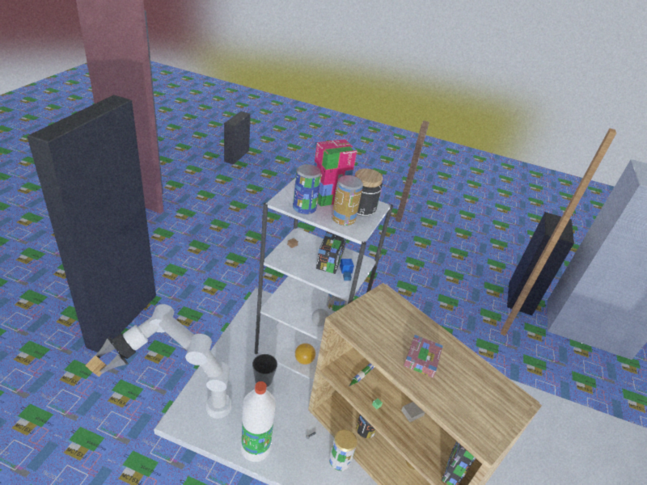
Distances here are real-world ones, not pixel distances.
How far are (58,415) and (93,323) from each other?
0.470 m

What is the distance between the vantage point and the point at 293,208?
131.6cm

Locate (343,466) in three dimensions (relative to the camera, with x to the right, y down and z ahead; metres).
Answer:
(0.058, 0.655, 1.403)

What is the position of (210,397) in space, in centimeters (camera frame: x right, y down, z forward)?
(-35.6, 48.9, 151.7)

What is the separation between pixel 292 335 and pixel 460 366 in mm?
735

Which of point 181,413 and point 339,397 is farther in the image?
point 339,397

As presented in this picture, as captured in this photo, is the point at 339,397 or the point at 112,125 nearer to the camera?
the point at 339,397

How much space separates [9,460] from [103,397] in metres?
0.467

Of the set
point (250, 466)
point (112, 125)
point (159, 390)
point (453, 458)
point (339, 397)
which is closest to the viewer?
point (453, 458)

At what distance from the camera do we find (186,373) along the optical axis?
269.5 centimetres

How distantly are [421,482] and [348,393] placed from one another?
0.354 metres

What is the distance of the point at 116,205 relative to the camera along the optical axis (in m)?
2.430

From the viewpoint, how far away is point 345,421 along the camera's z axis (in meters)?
1.533

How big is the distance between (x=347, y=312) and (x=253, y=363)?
0.444m

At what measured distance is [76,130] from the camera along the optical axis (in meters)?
2.022

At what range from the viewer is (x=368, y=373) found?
4.691ft

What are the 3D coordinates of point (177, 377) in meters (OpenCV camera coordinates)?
(-0.811, 0.748, 2.671)

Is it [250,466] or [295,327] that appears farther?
[295,327]

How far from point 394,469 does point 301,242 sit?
2.434ft

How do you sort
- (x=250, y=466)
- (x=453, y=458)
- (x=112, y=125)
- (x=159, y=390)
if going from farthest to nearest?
(x=159, y=390), (x=112, y=125), (x=250, y=466), (x=453, y=458)

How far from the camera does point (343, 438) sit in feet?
4.503

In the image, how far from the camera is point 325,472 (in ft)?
4.637

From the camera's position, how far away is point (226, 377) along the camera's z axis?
1.414m
